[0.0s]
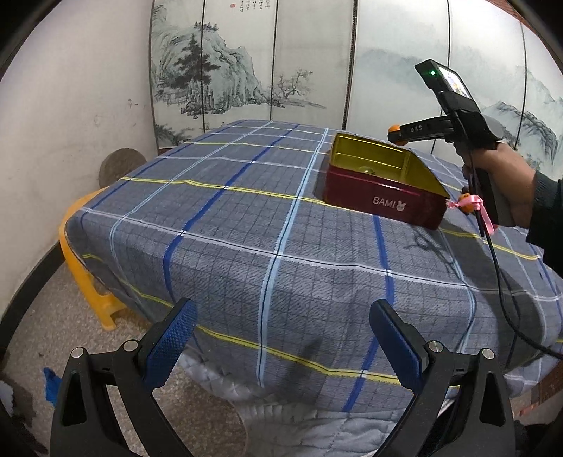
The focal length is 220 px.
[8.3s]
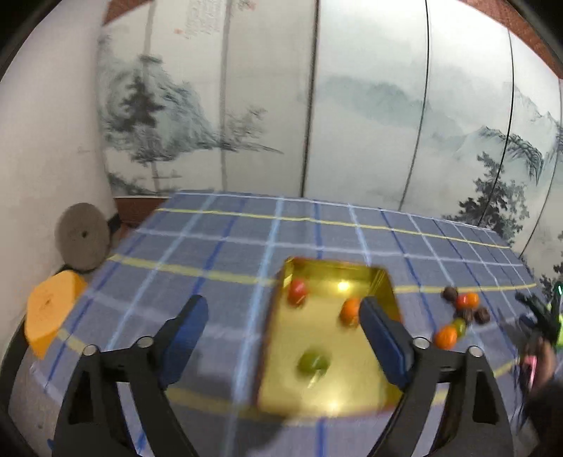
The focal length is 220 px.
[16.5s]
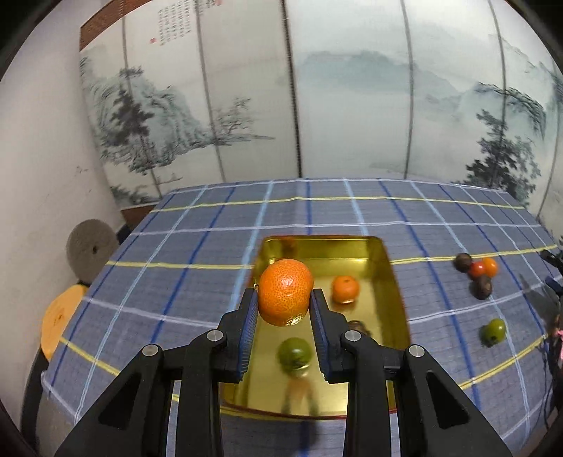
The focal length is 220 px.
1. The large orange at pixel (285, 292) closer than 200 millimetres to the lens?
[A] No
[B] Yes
[B] Yes
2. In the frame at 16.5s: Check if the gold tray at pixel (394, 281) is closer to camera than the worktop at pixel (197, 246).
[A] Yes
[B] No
[A] Yes
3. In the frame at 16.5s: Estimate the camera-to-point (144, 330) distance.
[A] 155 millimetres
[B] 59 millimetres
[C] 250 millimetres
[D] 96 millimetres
[C] 250 millimetres
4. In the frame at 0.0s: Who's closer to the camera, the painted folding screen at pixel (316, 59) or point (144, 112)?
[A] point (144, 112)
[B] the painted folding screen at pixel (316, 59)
[B] the painted folding screen at pixel (316, 59)
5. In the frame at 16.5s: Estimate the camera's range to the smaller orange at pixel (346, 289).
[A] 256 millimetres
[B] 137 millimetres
[A] 256 millimetres
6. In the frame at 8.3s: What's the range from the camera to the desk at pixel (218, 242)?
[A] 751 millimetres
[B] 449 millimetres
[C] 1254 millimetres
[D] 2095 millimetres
[B] 449 millimetres
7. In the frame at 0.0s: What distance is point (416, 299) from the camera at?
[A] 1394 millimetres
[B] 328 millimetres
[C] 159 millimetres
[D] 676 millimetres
[C] 159 millimetres
